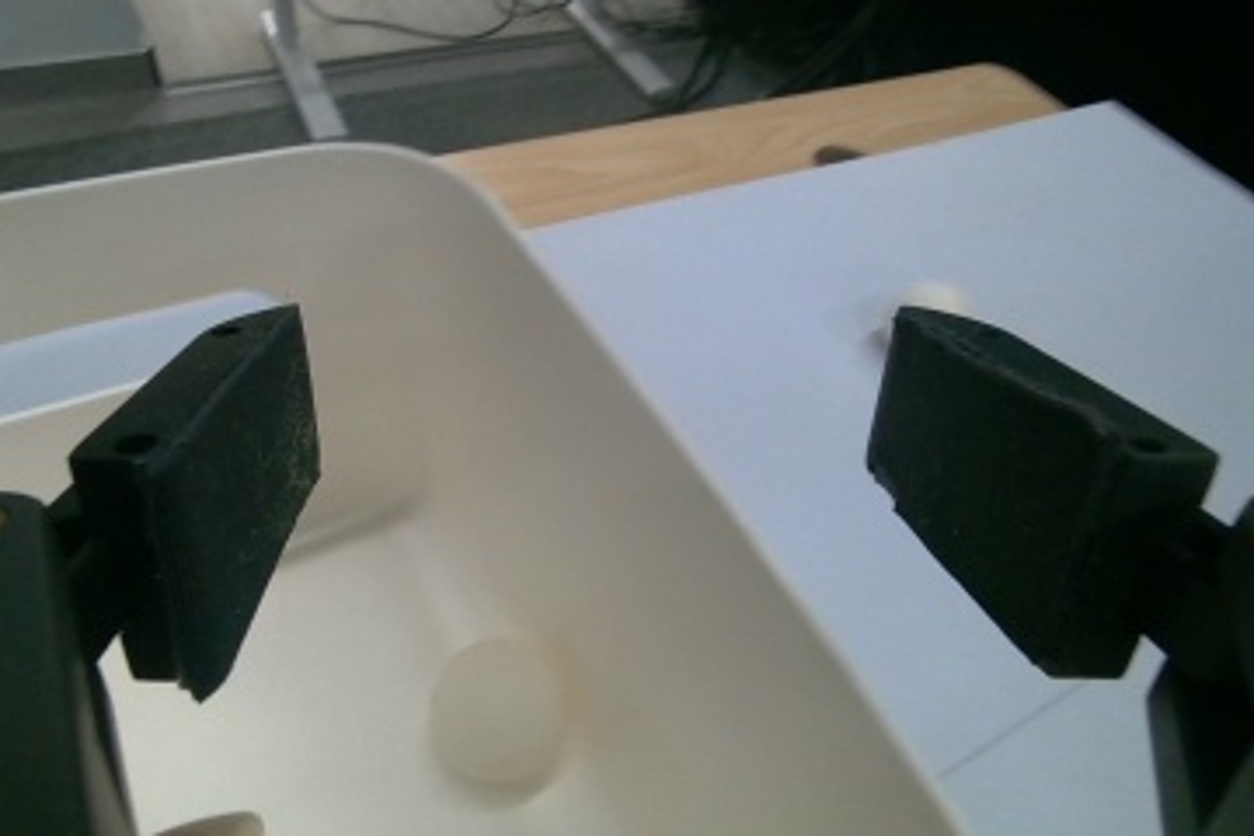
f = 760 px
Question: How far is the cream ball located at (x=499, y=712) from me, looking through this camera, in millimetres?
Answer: 246 millimetres

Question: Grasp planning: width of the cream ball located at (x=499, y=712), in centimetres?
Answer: 4 centimetres

